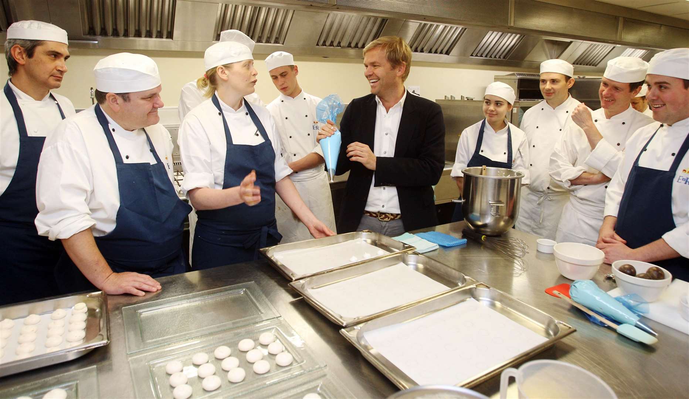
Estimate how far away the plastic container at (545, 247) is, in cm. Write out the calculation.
Opposite edges: (536, 243), (556, 243)
True size ~ 9.0 cm
Size in the image = 556 - 536 = 20 px
Focal length ~ 410 px
Depth = focal length * true size / size in the image = 410 * 9.0 / 20 = 184.5 cm
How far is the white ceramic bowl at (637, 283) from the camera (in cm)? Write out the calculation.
Opposite edges: (611, 264), (669, 284)
True size ~ 19.8 cm
Size in the image = sqrt((669 - 611)**2 + (284 - 264)**2) = 61 px
Depth = focal length * true size / size in the image = 410 * 19.8 / 61 = 133.1 cm
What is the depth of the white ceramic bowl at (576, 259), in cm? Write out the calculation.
Opposite edges: (553, 254), (604, 254)
True size ~ 19.3 cm
Size in the image = 604 - 553 = 51 px
Depth = focal length * true size / size in the image = 410 * 19.3 / 51 = 155.2 cm
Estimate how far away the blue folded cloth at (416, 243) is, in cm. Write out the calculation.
Opposite edges: (392, 237), (439, 246)
True size ~ 22.2 cm
Size in the image = sqrt((439 - 392)**2 + (246 - 237)**2) = 48 px
Depth = focal length * true size / size in the image = 410 * 22.2 / 48 = 189.6 cm
